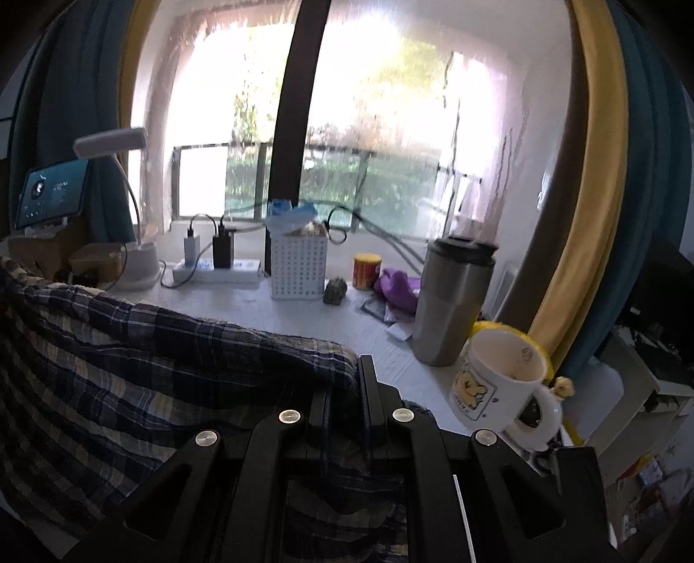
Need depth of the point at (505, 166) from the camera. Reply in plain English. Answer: The camera is 5.2 ft from the point at (505, 166).
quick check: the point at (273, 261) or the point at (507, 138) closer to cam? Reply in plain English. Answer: The point at (273, 261) is closest.
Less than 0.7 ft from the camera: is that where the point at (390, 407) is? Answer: Yes
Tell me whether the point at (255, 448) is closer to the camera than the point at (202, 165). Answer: Yes
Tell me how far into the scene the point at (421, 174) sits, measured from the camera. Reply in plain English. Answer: Around 6.0 ft.
